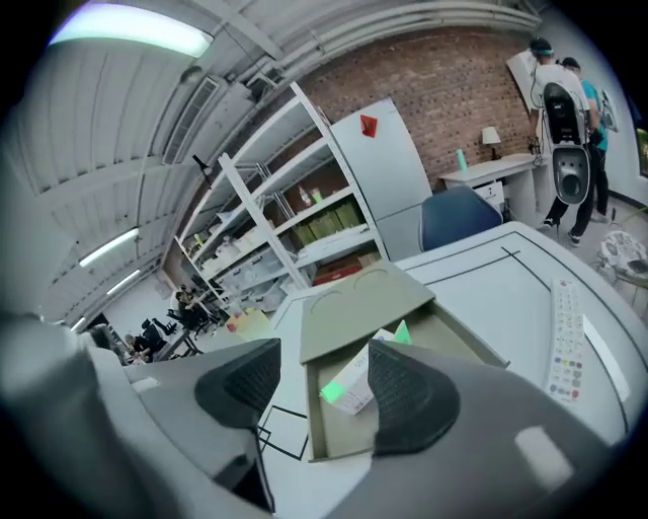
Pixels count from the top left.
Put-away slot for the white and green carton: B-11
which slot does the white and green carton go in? Slot B-11
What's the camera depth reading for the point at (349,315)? approximately 0.26 m
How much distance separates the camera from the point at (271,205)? approximately 2.01 m
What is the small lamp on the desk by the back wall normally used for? It is used to give light.
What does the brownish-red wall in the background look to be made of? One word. Brick
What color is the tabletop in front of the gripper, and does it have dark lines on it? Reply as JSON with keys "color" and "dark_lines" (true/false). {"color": "white", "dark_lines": true}
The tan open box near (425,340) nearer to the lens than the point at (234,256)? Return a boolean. true
